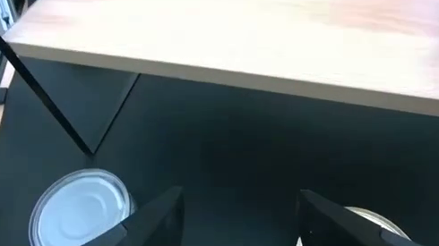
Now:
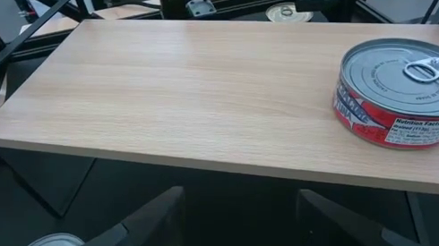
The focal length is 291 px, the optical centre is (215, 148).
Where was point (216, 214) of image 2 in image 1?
[266, 161]
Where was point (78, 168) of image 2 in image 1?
[109, 102]
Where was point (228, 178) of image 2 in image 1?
[280, 123]
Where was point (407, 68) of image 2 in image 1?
out of view
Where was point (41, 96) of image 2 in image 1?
out of view
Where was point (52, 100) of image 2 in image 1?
[91, 4]
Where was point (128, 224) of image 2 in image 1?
on the gripper
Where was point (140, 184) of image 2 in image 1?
[179, 124]
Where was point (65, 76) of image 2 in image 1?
out of view
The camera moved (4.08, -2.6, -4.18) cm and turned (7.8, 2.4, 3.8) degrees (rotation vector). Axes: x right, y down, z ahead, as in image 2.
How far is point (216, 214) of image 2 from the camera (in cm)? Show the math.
In image 1: (266, 161)
Lens distortion: small
With the camera's turn undone = (266, 161) rotated by (-7.8, -2.4, -3.8) degrees = (256, 198)
Shift in x = 256 - 216 = 40 px
Pixels from centre = 256 - 215 = 41 px
Depth = (focal length * move right - pixels from centre * move ahead) / shift = (291 * 4.08 - 41 * (-4.18)) / 40 = (1187.28 - (-171.38)) / 40 = 1358.66 / 40 = 34.0 cm
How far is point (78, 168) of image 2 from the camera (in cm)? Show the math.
In image 1: (109, 102)
Lens distortion: small
With the camera's turn undone = (109, 102) rotated by (-7.8, -2.4, -3.8) degrees = (95, 149)
Shift in y = 149 - 168 = -19 px
Pixels from centre = 149 - 148 = 1 px
Depth = (focal length * move down - pixels from centre * move ahead) / shift = (291 * (-2.6) - 1 * (-4.18)) / (-19) = (-756.6 - (-4.18)) / (-19) = -752.42 / (-19) = 39.6 cm
